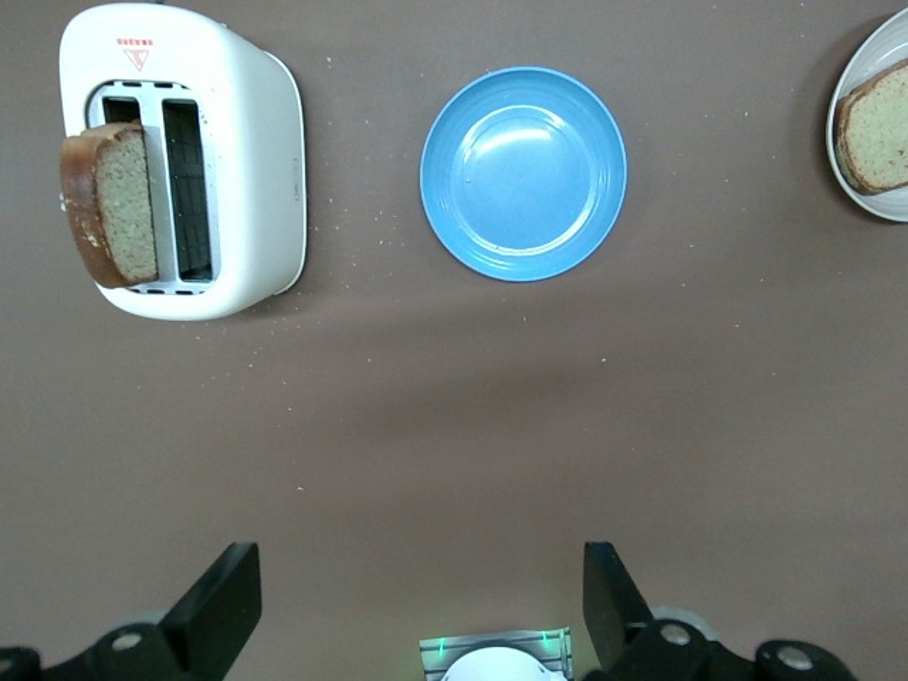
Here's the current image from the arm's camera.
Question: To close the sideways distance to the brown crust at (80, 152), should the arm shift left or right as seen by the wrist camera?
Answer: Left.

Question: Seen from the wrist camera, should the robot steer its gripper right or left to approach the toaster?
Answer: Left.

